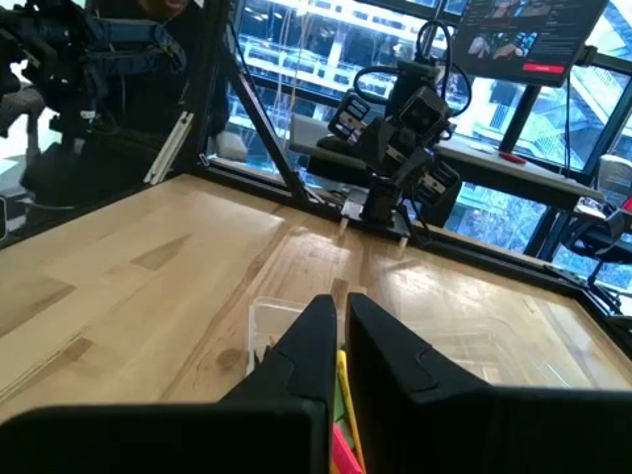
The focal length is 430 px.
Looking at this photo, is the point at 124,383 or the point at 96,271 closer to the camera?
the point at 124,383

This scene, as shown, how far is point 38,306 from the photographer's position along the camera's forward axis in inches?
13.49

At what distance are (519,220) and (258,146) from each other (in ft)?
8.912

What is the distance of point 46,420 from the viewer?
0.034 metres

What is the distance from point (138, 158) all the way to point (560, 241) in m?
3.333

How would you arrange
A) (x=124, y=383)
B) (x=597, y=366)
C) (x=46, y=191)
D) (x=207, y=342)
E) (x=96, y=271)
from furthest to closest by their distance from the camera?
(x=46, y=191) → (x=597, y=366) → (x=96, y=271) → (x=207, y=342) → (x=124, y=383)

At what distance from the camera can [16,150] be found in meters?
2.936

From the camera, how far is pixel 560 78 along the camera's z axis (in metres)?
1.043

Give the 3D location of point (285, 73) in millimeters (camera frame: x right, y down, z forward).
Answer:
(-255, -1331, 3471)

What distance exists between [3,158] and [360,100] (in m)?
3.221

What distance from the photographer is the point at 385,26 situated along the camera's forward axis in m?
3.319

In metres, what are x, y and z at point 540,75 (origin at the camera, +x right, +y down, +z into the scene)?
(0.558, -0.402, 1.091)

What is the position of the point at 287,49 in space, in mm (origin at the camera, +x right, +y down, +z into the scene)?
(-230, -1499, 3415)

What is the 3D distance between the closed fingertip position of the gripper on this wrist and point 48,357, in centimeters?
28.1

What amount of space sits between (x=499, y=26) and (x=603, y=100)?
3.156m

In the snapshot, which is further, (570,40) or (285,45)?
(285,45)

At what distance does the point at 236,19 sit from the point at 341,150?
0.406m

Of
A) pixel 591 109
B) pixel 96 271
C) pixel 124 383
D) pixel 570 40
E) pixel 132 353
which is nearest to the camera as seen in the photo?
pixel 124 383

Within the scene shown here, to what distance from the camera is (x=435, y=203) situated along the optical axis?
0.581 meters

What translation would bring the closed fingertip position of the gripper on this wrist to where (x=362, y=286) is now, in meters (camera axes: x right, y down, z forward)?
(0.055, 0.045, 0.453)

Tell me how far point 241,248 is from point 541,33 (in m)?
1.023

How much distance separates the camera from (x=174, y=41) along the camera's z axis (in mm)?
778

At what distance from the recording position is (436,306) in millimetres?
571

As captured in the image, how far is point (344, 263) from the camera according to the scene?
2.008 ft

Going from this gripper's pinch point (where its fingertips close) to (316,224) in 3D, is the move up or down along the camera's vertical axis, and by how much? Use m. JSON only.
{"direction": "up", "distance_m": 0.040}

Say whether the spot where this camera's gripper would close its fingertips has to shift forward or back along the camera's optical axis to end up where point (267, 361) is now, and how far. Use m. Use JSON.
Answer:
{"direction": "back", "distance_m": 0.041}

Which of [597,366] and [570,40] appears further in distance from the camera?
[570,40]
